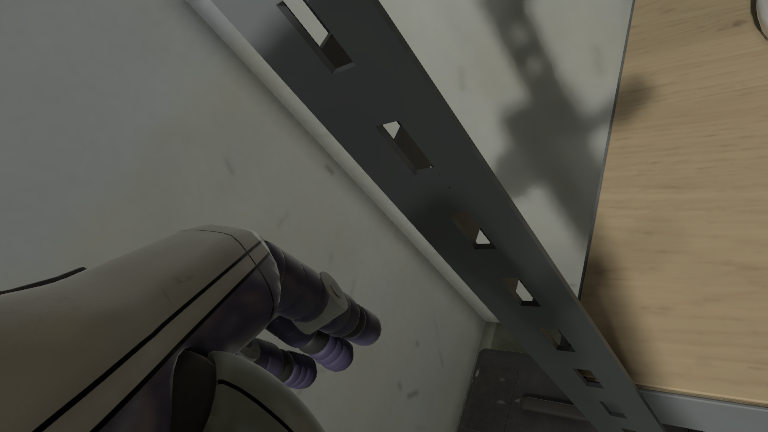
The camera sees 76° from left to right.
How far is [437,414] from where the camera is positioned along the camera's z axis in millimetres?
1079

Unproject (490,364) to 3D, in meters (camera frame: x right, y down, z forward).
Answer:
(0.209, 0.292, 0.970)

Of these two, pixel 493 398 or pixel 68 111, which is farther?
pixel 493 398

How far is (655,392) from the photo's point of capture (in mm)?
214

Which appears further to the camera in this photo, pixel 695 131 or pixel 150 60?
pixel 150 60

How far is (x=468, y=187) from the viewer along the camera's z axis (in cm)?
13.7

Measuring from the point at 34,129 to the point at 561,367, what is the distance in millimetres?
600

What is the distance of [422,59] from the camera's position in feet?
2.078

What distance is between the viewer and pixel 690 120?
0.946 feet

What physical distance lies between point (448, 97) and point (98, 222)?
471 mm

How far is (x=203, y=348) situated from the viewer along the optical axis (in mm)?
86

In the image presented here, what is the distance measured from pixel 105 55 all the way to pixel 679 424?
68.7 centimetres

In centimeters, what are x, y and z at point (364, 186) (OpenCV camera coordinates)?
(-3.7, -5.6, 93.7)

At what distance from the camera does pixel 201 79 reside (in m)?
0.710

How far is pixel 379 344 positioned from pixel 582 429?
0.378 metres

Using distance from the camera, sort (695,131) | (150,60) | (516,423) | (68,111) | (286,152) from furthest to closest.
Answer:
(516,423) > (286,152) > (150,60) > (68,111) > (695,131)

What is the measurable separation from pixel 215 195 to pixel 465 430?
61.8cm

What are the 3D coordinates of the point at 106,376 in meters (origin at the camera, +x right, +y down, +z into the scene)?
(-0.035, 0.020, 0.062)

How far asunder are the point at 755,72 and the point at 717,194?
89 millimetres

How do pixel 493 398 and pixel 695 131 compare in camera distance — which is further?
pixel 493 398

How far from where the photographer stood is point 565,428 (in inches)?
32.28

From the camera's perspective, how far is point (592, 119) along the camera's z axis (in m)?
0.614

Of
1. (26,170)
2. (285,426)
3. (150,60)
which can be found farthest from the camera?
(150,60)
